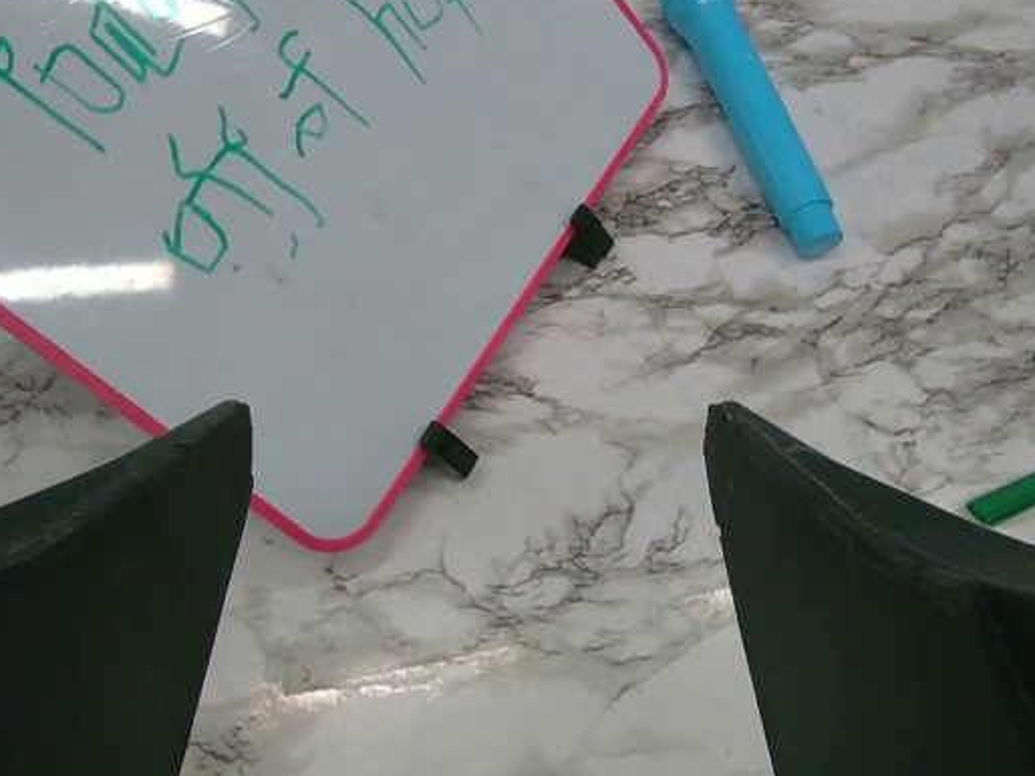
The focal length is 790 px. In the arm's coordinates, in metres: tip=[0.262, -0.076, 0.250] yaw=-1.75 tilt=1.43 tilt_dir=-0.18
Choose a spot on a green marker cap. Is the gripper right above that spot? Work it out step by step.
Green marker cap: pixel (997, 506)
Going straight down, the gripper lands at: (507, 640)
Gap right in the image ~ 0.234 m
Gap up in the image ~ 0.056 m
Image right, in the arm's axes = (cos(yaw), sin(yaw)) = (cos(-1.75), sin(-1.75)) = (-0.178, -0.984)
Image up, in the arm's axes = (-sin(yaw), cos(yaw)) = (0.984, -0.178)
Move = gap right * image right + gap up * image up = 0.234 * (-0.178, -0.984) + 0.056 * (0.984, -0.178) = (0.013, -0.240) m
New position = tip + move = (0.262, -0.076) + (0.013, -0.240) = (0.275, -0.316) m
Length of the move = sqrt(0.013**2 + (-0.240)**2) = 0.240 m
Lined up (within 0.02 m)? 0.240 >= 0.02, so no
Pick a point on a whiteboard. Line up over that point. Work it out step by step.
Whiteboard: pixel (250, 113)
Going straight down, the gripper lands at: (507, 640)
Gap right in the image ~ -0.107 m
Gap up in the image ~ 0.190 m
Image right, in the arm's axes = (cos(yaw), sin(yaw)) = (cos(-1.75), sin(-1.75)) = (-0.178, -0.984)
Image up, in the arm's axes = (-sin(yaw), cos(yaw)) = (0.984, -0.178)
Move = gap right * image right + gap up * image up = -0.107 * (-0.178, -0.984) + 0.190 * (0.984, -0.178) = (0.206, 0.071) m
New position = tip + move = (0.262, -0.076) + (0.206, 0.071) = (0.468, -0.005) m
Length of the move = sqrt(0.206**2 + 0.071**2) = 0.218 m
Lined up to begin with (within 0.02 m)? 0.218 >= 0.02, so no
